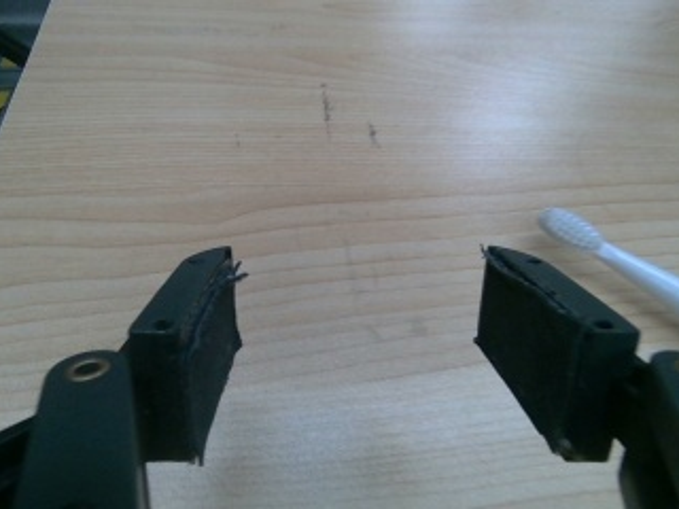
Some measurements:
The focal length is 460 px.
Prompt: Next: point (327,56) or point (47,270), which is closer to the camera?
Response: Point (47,270)

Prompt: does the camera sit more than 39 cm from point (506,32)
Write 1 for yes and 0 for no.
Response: 0

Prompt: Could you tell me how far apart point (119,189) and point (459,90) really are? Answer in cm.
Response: 17.7 cm

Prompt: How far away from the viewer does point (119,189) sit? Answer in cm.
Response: 18.4 cm

